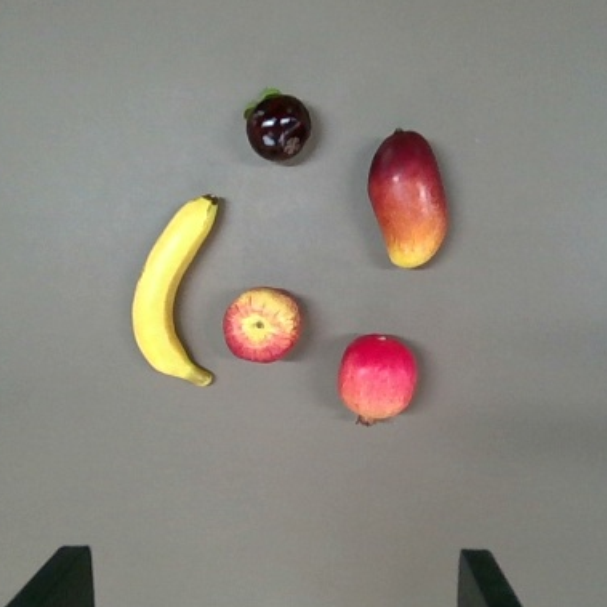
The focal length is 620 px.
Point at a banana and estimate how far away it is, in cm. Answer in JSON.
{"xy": [186, 231], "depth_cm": 60.2}
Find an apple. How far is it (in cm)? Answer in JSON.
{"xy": [265, 316], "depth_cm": 57.3}
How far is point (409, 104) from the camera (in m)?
0.590
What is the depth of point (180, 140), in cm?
62.6
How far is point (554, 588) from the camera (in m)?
0.635
